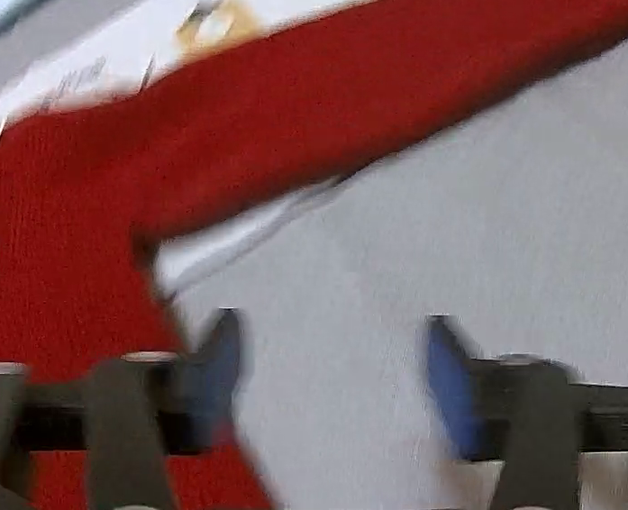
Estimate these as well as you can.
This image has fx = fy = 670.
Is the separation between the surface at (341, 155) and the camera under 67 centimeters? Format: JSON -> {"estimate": true}
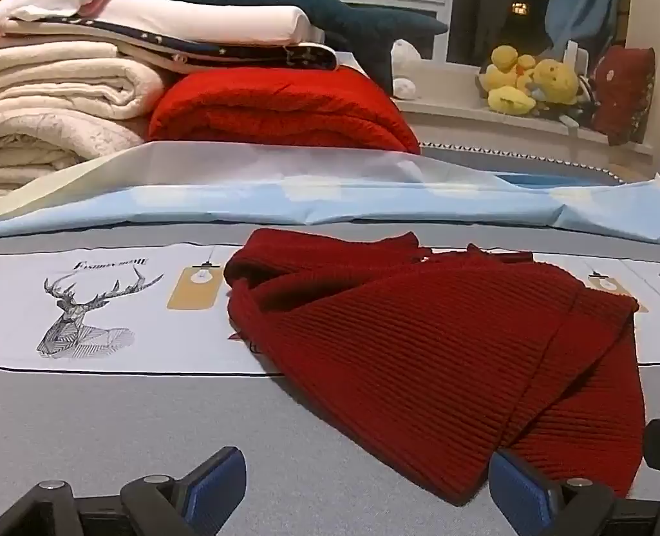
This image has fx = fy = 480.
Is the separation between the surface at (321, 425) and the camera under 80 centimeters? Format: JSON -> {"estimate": true}
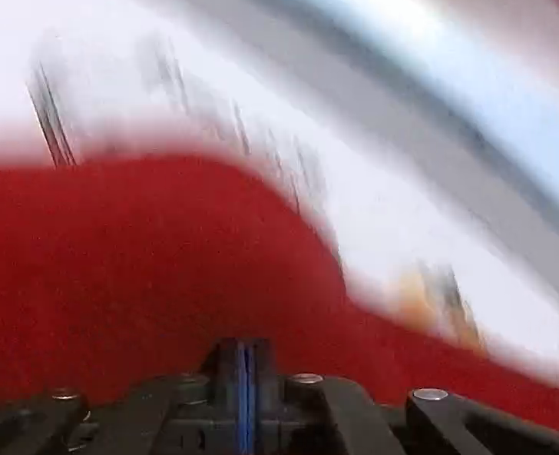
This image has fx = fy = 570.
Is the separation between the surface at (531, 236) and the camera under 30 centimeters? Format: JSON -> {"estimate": false}
